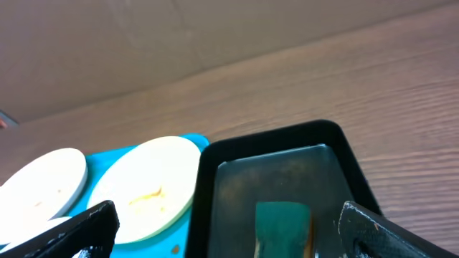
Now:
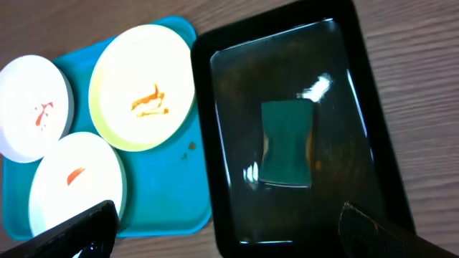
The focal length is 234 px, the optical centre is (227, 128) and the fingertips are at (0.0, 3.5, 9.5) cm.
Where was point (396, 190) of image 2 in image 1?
out of view
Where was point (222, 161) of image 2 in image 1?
out of view
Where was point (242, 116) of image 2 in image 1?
[237, 222]
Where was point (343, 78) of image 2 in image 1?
[342, 193]
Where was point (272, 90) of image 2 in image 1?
[271, 198]
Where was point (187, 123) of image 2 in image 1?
[177, 224]
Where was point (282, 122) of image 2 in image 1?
[275, 222]
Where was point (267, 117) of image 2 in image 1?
[260, 217]
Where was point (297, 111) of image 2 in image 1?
[292, 212]
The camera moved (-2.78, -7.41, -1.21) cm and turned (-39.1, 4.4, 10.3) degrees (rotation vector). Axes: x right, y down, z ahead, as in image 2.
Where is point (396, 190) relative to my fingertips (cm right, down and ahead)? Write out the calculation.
In image 1: out of view, so can't triangulate
Depth ≈ 21.8 cm
Right of the camera ≈ 16.0 cm
Down from the camera ≈ 6.0 cm
Offset = (right, down, depth) - fingertips = (16.0, 6.0, 21.8) - (0.0, 3.5, 9.5) = (16.0, 2.5, 12.3) cm
Is that point where the fingertips would close? no
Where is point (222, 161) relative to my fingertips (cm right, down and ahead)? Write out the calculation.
In image 1: out of view, so can't triangulate
Depth ≈ 29.8 cm
Right of the camera = (x - centre x) · depth / focal length = (222 - 227) · 29.8 / 234 = -0.6 cm
Down from the camera = (y - centre y) · depth / focal length = (161 - 128) · 29.8 / 234 = 4.2 cm
Offset = (right, down, depth) - fingertips = (-0.6, 4.2, 29.8) - (0.0, 3.5, 9.5) = (-0.6, 0.7, 20.3) cm
Is that point where the fingertips would close? no
